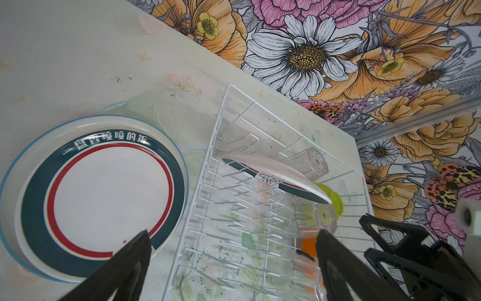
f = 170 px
For the fingers to line up with the teal-and-red-rimmed plate near 109,192, the hand should shift eighteen centimetres to the left.
Measured along the approach axis, the fingertips are short of the teal-and-red-rimmed plate near 109,192 by thirteen centimetres.
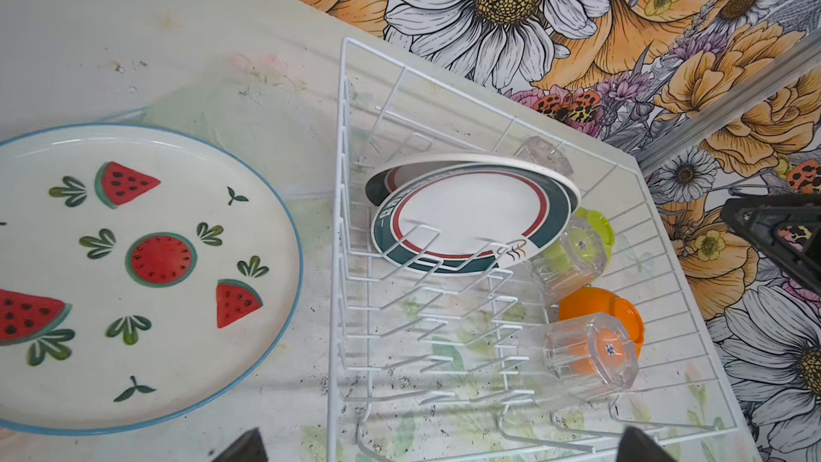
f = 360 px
For the fingers to line up with the leaning teal-and-red plate near 472,223, the hand should shift three centimetres to the right.
Measured along the approach axis, the fingertips are short of the watermelon plate near 113,271 by fifteen centimetres.
